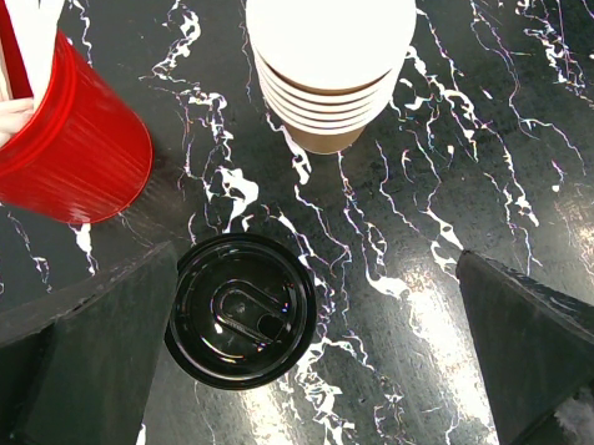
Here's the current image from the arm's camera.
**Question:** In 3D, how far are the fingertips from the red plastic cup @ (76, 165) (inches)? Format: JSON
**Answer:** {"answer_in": 8.1}

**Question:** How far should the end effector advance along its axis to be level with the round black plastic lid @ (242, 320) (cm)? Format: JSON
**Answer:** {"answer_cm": 5.1}

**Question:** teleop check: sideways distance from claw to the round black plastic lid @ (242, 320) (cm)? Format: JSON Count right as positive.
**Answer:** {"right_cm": -4.9}

